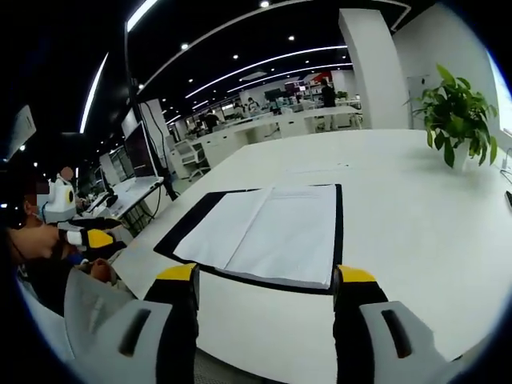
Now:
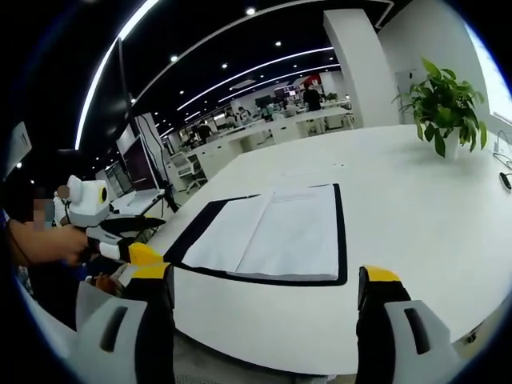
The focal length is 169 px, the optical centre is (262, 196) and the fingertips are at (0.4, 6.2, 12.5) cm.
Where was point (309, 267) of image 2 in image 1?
[301, 271]
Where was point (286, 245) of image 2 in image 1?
[280, 245]
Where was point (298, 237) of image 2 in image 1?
[294, 238]
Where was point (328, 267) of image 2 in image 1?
[321, 274]
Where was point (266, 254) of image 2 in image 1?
[258, 254]
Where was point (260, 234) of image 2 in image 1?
[254, 231]
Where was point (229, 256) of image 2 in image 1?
[220, 251]
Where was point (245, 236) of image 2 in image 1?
[238, 232]
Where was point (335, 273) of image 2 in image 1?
[328, 281]
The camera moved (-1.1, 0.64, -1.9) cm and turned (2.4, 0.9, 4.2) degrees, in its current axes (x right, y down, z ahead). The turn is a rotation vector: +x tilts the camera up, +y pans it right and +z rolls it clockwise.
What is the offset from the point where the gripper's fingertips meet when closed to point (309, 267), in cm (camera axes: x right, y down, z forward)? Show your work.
Match in image 1: (301, 271)
Lens distortion: small
With the camera's turn undone = (301, 271) rotated by (-2.4, -0.9, -4.2) degrees = (305, 276)
Parallax in y = 276 - 267 = 9 px, too small to triangulate
Estimated depth ≈ 25.1 cm
Right of the camera ≈ 7.5 cm
Down from the camera ≈ 11.5 cm
From the fingertips = (right, down, depth) - fingertips = (7.5, 11.5, 25.1) - (0.4, 6.2, 12.5) = (7.1, 5.3, 12.6) cm
Would the fingertips close on that exact spot? no
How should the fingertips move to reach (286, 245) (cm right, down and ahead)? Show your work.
Match in image 1: (280, 245)
Lens distortion: small
With the camera's turn undone = (280, 245) rotated by (-2.4, -0.9, -4.2) degrees = (281, 251)
Parallax in y = 251 - 245 = 6 px, too small to triangulate
Estimated depth ≈ 31.5 cm
Right of the camera ≈ 4.5 cm
Down from the camera ≈ 9.4 cm
From the fingertips = (right, down, depth) - fingertips = (4.5, 9.4, 31.5) - (0.4, 6.2, 12.5) = (4.1, 3.2, 19.0) cm
Would the fingertips close on that exact spot? no
